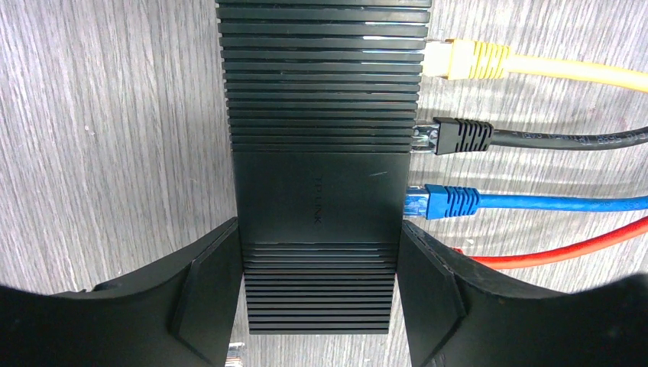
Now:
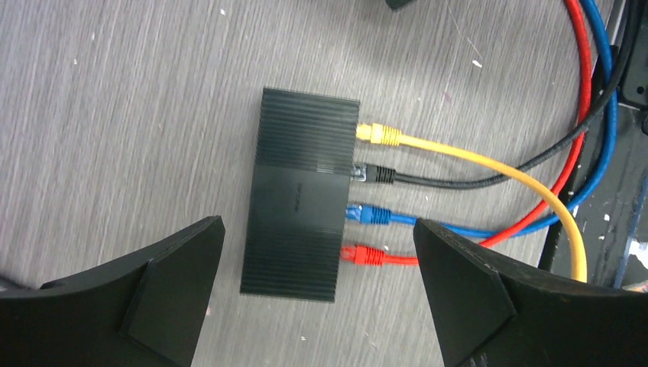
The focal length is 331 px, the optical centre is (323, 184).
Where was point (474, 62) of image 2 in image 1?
out of view
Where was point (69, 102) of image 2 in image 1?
out of view
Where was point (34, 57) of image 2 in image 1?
out of view
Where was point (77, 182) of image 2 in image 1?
[5, 232]
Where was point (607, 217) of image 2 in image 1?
out of view
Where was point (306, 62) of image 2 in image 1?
out of view
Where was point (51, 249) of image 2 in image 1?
hidden
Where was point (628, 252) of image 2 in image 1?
out of view
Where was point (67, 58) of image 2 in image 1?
out of view
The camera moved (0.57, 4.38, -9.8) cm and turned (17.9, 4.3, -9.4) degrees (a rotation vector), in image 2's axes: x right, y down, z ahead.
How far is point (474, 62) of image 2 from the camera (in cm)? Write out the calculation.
Same point in image 1: out of view, so can't triangulate
Estimated depth: about 25.5 cm
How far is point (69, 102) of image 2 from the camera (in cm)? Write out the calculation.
Same point in image 1: out of view, so can't triangulate
Estimated depth: about 22.9 cm
